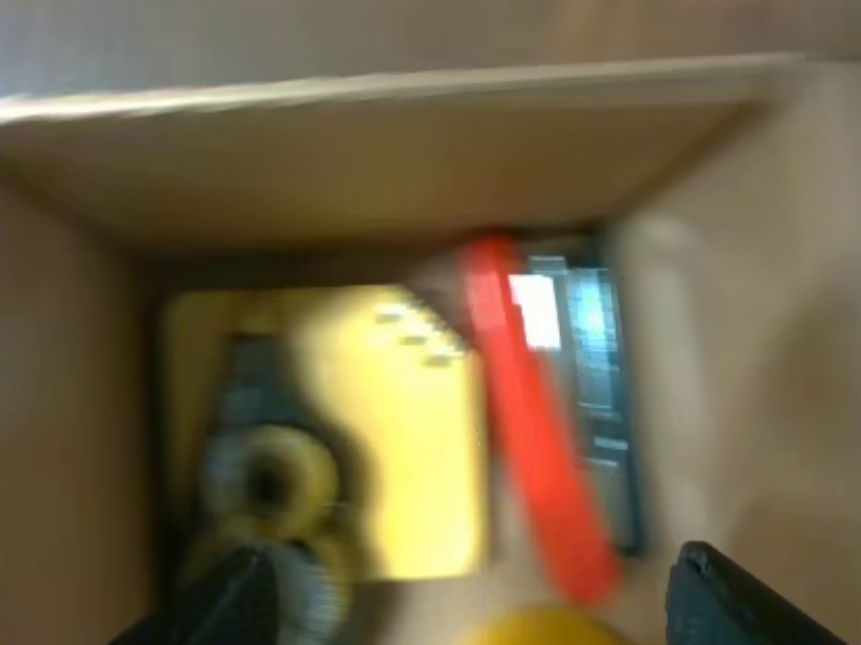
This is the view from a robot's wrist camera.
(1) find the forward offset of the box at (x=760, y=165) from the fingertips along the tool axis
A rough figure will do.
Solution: The box at (x=760, y=165) is 0.06 m ahead.
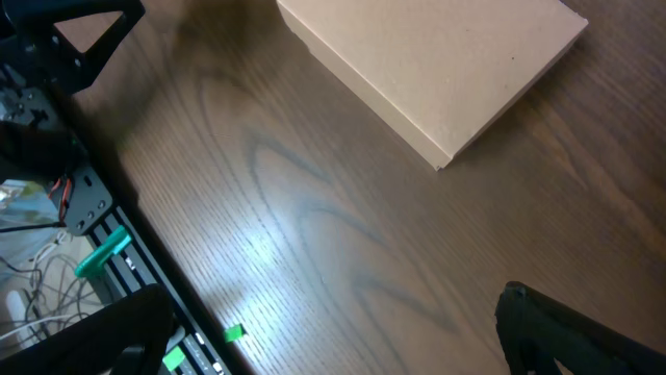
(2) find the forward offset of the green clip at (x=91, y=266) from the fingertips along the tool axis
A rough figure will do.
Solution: The green clip at (x=91, y=266) is 0.24 m ahead.
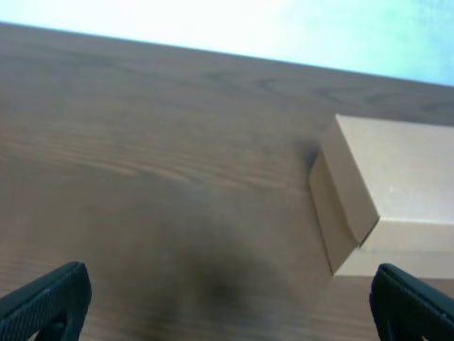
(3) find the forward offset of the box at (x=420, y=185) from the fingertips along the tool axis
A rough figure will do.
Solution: The box at (x=420, y=185) is 0.16 m ahead.
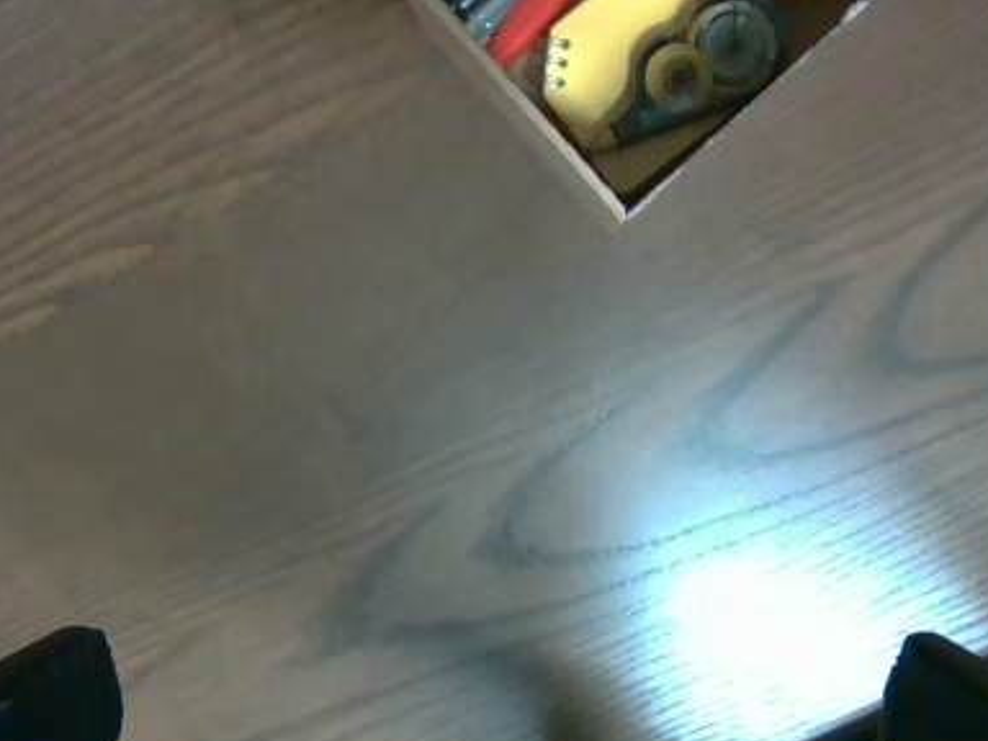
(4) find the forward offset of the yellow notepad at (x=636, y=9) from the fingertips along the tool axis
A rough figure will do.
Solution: The yellow notepad at (x=636, y=9) is 0.34 m ahead.
